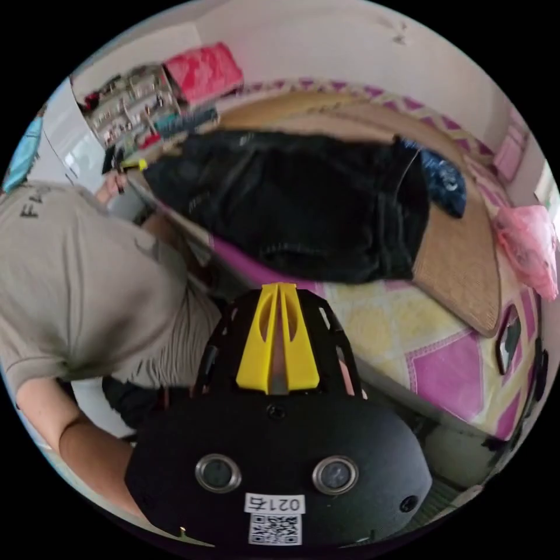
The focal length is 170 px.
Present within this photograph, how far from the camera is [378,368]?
0.773 ft

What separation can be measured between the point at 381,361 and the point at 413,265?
0.652 feet

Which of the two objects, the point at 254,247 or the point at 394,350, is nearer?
the point at 394,350

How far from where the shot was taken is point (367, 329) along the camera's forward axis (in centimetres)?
26.0

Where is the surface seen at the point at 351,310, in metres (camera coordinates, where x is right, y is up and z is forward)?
(0.124, -0.038, 0.275)

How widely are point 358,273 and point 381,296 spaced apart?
0.204 ft

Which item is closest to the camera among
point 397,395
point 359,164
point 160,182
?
point 397,395

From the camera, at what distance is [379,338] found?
0.252 metres

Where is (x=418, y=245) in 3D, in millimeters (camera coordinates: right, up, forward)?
(296, 91, 279)

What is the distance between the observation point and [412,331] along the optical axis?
0.801 feet

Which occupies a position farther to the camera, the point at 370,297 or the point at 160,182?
the point at 160,182

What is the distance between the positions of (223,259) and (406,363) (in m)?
0.421

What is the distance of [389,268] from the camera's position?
0.903 ft

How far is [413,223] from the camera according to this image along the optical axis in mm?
292

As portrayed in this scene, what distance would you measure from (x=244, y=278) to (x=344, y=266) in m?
0.194

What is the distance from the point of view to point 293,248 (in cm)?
30.9

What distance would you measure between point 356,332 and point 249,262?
24.4 centimetres

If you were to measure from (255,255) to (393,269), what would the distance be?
0.896 ft

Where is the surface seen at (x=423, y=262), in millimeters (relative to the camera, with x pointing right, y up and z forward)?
(295, 54, 268)

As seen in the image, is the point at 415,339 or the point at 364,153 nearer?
the point at 415,339

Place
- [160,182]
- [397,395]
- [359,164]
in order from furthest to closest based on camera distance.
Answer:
[160,182] > [359,164] > [397,395]

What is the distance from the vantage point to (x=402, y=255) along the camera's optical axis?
277mm

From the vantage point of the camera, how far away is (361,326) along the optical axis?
0.264m
